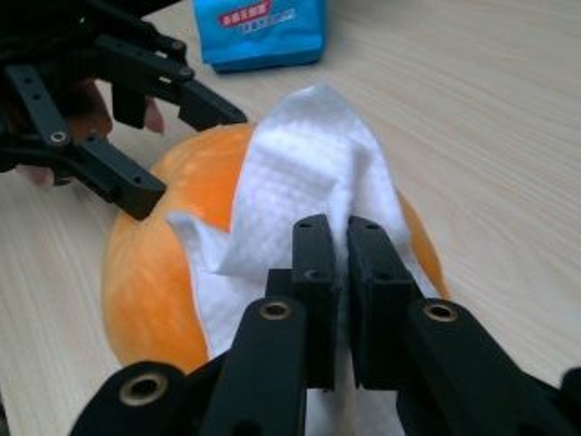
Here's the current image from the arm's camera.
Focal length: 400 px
**Estimate how far from the lens the point at (545, 364) is. I need it in cm. Tell me briefly.**
Looks like 17.2 centimetres.

**Tell me the distance from the viewpoint to the white wipe at (311, 191). I need it in cm. Tell me briefly.**
Looks like 12.2 centimetres.

**Work out how far the point at (0, 369) is from the camera's viewpoint. I need it in cm. Tell me briefly.**
About 20.8 centimetres from the camera.

